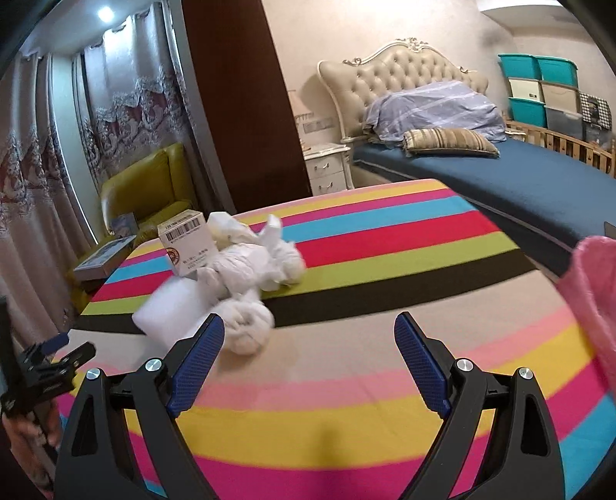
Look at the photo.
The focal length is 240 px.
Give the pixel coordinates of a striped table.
346,384

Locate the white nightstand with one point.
326,170

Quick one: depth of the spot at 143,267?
Depth: 0.424m.

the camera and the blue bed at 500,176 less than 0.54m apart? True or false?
False.

